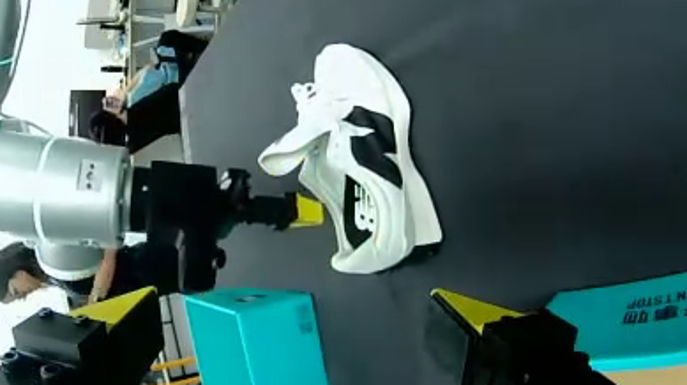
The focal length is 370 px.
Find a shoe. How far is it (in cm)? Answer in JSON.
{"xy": [347, 142], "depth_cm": 39.3}
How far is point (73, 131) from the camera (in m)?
2.822
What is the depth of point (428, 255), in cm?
40.7
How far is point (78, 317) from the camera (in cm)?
7.2
